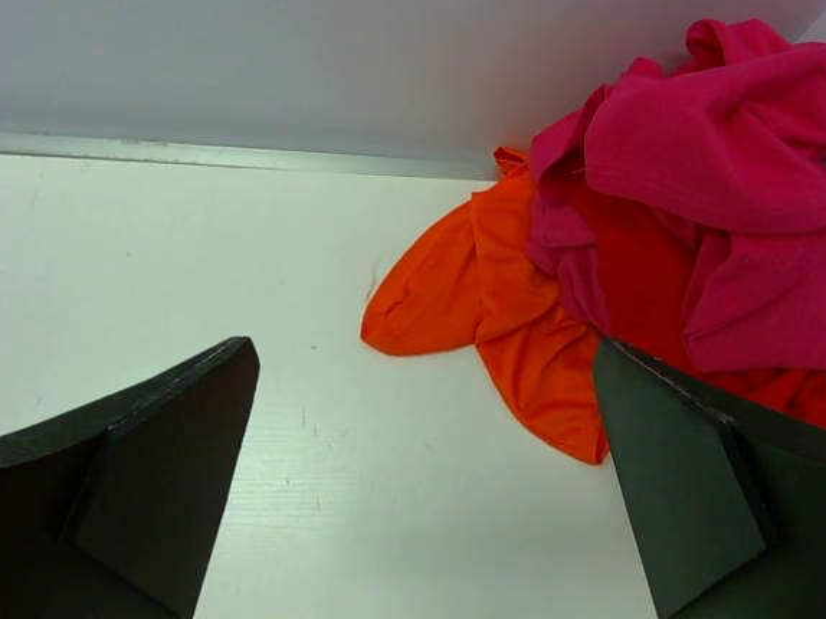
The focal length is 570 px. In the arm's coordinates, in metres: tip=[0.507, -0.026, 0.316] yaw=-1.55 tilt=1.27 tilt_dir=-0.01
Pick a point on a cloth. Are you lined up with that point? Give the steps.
Cloth: at (721, 143)
Where the gripper would land if lowered vertically: (387, 459)
Offset right in the image ≈ 0.163 m
Offset up in the image ≈ 0.138 m
Image right, in the arm's axes = (cos(yaw), sin(yaw)) = (cos(-1.55), sin(-1.55)) = (0.021, -1.000)
Image up, in the arm's axes = (-sin(yaw), cos(yaw)) = (1.000, 0.021)
Move = offset right × image right + offset up × image up = 0.163 × (0.021, -1.000) + 0.138 × (1.000, 0.021) = (0.141, -0.160) m
New position = tip + move = (0.507, -0.026) + (0.141, -0.160) = (0.648, -0.186) m
Length of the move = √(0.141² + (-0.160)²) = 0.213 m
Lined up (within 0.02 m)? 0.213 ≥ 0.02, so no
